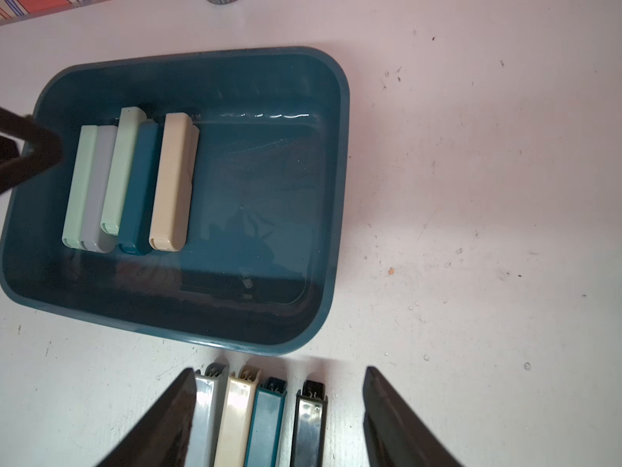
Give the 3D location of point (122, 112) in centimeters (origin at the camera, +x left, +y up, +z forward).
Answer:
(22.3, 13.3, 28.5)

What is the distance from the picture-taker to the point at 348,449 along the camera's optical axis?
0.800 ft

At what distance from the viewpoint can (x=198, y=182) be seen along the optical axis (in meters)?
0.300

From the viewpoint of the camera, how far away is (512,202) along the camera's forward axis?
0.864 ft

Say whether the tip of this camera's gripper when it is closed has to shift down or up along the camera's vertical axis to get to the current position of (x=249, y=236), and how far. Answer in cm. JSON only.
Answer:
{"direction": "up", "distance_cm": 4.8}

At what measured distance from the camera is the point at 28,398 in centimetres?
28.2

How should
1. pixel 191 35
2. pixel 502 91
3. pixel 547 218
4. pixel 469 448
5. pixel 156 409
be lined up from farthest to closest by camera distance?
pixel 191 35
pixel 502 91
pixel 547 218
pixel 469 448
pixel 156 409

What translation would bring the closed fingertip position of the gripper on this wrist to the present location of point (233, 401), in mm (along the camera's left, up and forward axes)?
(62, -93, 138)

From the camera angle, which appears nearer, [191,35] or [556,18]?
[556,18]

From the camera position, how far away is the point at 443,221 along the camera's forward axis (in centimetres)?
26.7

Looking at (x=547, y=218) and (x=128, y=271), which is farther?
(x=128, y=271)

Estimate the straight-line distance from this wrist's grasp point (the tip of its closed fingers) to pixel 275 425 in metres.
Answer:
0.172

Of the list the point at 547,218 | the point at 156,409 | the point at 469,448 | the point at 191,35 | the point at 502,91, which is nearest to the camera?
the point at 156,409

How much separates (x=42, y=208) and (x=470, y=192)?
0.473 m

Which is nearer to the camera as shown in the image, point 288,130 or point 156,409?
point 156,409

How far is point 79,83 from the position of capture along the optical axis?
0.891 ft

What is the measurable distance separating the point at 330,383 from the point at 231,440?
0.101 m

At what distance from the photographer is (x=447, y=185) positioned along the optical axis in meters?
0.272

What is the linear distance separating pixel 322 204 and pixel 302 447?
205mm

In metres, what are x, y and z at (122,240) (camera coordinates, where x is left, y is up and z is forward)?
(0.206, -0.007, 0.264)

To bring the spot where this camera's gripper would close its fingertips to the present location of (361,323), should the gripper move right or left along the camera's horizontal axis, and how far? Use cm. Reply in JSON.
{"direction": "right", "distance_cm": 5.7}

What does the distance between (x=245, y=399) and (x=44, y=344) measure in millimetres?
278

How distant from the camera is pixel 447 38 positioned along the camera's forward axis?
11.72 inches

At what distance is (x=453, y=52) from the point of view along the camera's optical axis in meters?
0.294

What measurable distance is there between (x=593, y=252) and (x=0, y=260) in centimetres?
56.9

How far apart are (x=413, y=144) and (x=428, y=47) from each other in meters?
0.106

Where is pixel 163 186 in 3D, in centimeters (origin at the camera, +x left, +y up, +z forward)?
(16.0, 4.7, 26.6)
